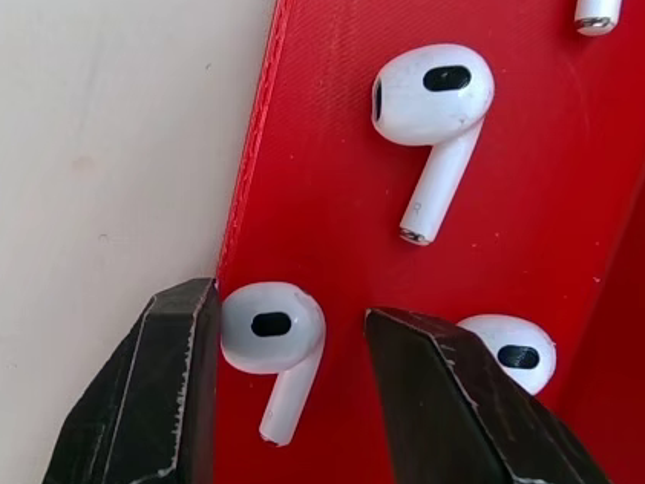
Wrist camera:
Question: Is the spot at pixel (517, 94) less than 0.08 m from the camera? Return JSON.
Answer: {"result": false}

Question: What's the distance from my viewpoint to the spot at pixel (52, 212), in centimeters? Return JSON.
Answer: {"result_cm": 10}

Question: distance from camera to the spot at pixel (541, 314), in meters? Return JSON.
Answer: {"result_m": 0.11}

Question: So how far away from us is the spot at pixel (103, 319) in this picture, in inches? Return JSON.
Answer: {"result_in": 4}

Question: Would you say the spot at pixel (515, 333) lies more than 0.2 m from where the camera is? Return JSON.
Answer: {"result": false}

